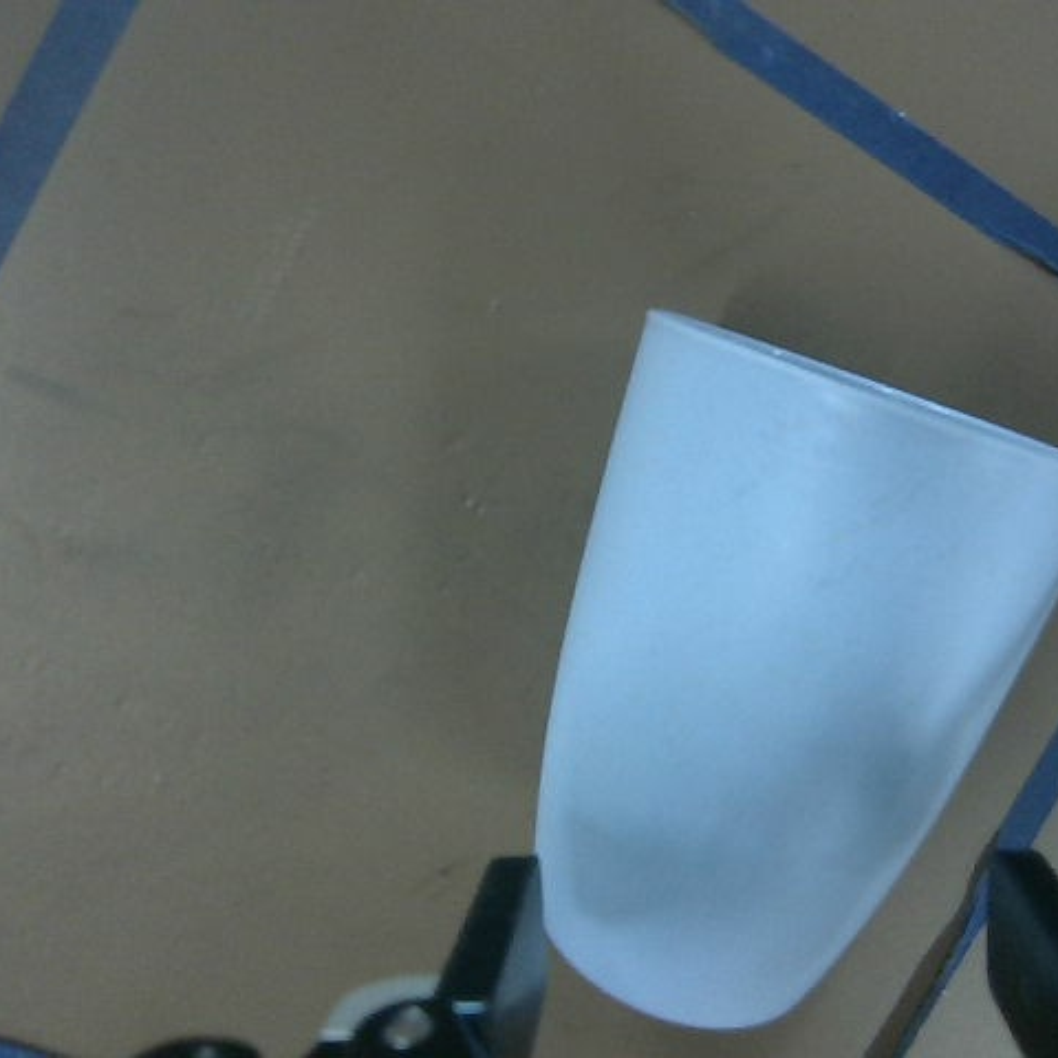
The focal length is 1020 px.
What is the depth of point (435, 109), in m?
0.183
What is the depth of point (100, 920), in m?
0.194
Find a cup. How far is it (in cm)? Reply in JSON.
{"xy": [829, 560], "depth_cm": 15.4}
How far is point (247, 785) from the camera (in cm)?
19.6
